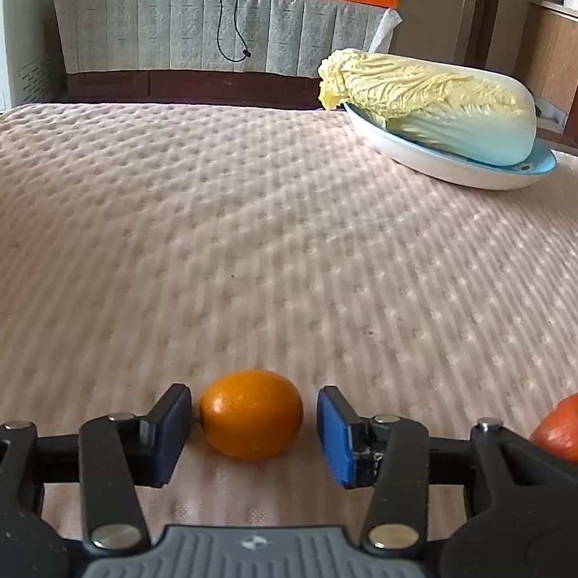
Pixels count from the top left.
- Which sits in front relative to the camera, the orange at 251,410 or the cream quilted cover?
- the orange
- Set the gripper width for the orange at 251,410: how wide is it in centimeters?
- approximately 3.2 cm
- Next, the distance between the cream quilted cover at 81,260 and the orange at 251,410. In centimeters, please.
- approximately 13.6 cm
